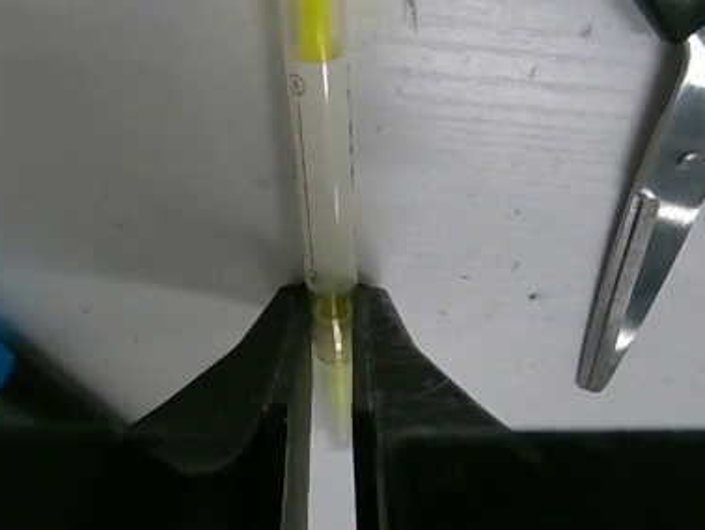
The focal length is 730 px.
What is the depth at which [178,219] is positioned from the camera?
13.3 centimetres

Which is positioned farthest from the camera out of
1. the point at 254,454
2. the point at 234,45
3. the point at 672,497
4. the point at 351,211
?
the point at 351,211

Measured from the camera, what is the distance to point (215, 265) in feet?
0.465

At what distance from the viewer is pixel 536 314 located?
0.529 feet

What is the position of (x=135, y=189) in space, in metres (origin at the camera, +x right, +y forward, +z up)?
(-0.038, 0.128, 0.013)

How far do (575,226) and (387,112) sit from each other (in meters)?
0.048

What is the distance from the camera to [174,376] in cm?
16.2

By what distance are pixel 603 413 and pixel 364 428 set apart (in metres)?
0.129

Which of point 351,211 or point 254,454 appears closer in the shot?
point 254,454

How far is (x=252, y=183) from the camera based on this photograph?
0.130m

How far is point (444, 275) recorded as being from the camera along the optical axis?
0.150 m

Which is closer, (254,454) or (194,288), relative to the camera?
(254,454)

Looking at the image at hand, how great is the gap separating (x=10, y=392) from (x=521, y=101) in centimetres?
11.0

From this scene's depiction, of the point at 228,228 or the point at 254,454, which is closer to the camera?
the point at 254,454

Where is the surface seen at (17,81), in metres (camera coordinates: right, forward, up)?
(-0.052, 0.112, 0.028)

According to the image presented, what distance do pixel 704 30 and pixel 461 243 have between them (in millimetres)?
58

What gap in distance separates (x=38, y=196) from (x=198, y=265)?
1.23 inches

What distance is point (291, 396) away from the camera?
0.293ft

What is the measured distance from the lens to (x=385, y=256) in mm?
145

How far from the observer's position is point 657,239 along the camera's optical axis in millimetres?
146

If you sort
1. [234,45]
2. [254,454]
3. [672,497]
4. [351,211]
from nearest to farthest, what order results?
[672,497]
[254,454]
[234,45]
[351,211]

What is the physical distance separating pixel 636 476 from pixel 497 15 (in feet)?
0.306

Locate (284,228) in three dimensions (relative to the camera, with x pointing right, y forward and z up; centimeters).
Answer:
(-1.3, 13.7, 0.7)
